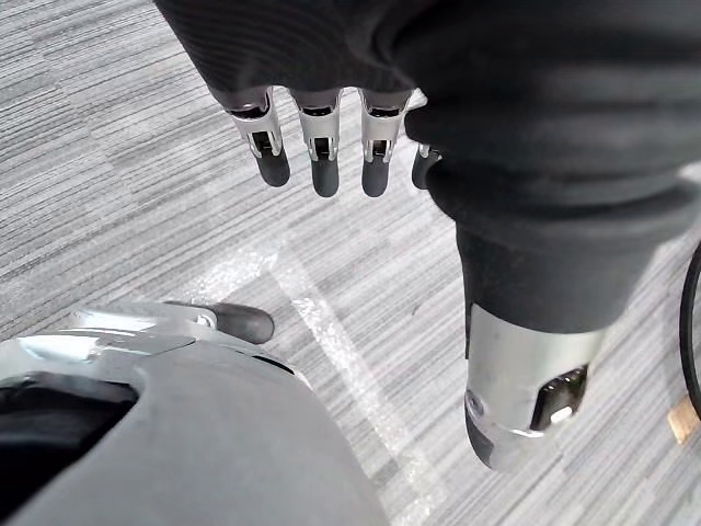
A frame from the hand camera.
Which of the surface at (x=174, y=89) and the surface at (x=113, y=495) is at the front, depth-wise?
The surface at (x=113, y=495).
How long would a straight line from the surface at (x=168, y=125) to the grey floor near (x=111, y=164) be in centimeters? No need to be exact. Spell it out.
Ten centimetres.
How far is the grey floor near (x=111, y=164) from me, looking through this camera in centimeters? No need to be exact. Spell it out.
Forty-seven centimetres.
Depth of the surface at (x=168, y=125) from the viewer in centimeters? No need to be exact. Spell it out.
Forty-nine centimetres.
